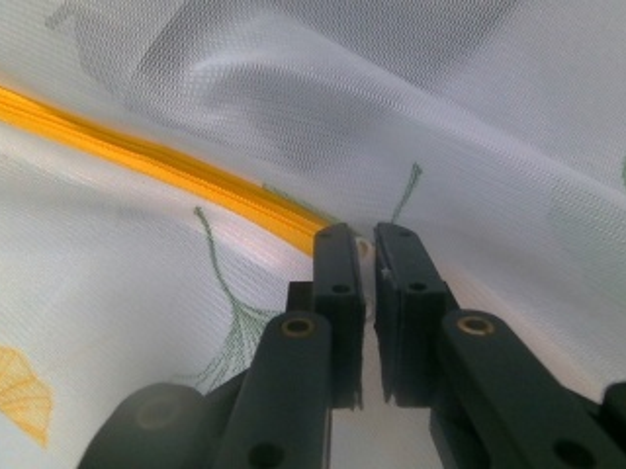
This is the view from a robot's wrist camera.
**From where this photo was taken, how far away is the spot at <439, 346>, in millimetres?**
Its depth is about 73 mm.

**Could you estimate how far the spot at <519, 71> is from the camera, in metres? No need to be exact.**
Maybe 0.13 m.

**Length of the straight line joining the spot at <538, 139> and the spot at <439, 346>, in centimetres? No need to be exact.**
It comes to 9 cm.

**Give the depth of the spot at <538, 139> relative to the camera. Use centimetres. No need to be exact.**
It's 13 cm away.

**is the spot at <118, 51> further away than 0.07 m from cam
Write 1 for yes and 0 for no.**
1

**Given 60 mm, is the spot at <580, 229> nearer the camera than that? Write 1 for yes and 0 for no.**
0

